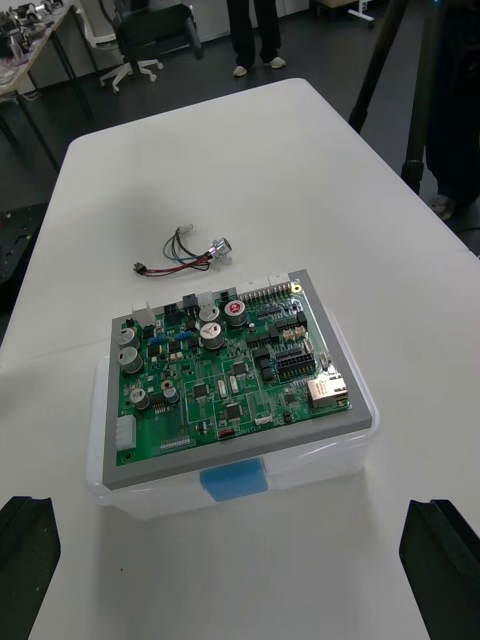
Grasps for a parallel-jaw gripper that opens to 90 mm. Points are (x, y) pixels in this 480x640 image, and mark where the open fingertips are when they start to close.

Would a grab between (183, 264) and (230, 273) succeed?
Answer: No

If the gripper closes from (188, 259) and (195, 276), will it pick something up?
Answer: No

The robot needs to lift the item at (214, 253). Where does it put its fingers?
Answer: [[192, 252], [239, 260]]

